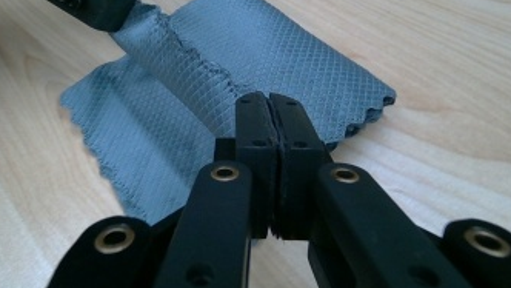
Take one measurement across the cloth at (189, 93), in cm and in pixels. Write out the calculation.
Physical span ≈ 12.3 cm
Endpoints: (85, 140), (314, 38)
Apparent span = √((314 - 85)² + (140 - 38)²) = 251 px
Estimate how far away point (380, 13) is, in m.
0.201
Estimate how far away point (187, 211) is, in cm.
5.9
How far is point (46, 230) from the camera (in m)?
0.144
